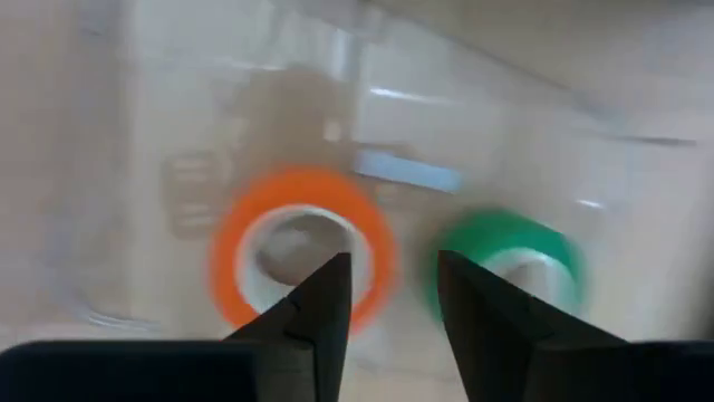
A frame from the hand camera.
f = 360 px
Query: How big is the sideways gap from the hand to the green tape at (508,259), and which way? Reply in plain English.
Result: Compared with the fingertips, the green tape at (508,259) sits off to the side by 5.0 cm to the right.
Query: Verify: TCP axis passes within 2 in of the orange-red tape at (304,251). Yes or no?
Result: yes
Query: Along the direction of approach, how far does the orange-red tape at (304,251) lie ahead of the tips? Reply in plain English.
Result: The gripper's remaining advance to be level with the orange-red tape at (304,251) is 3.9 cm.
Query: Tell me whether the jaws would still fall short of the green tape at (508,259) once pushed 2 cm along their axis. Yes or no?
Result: yes
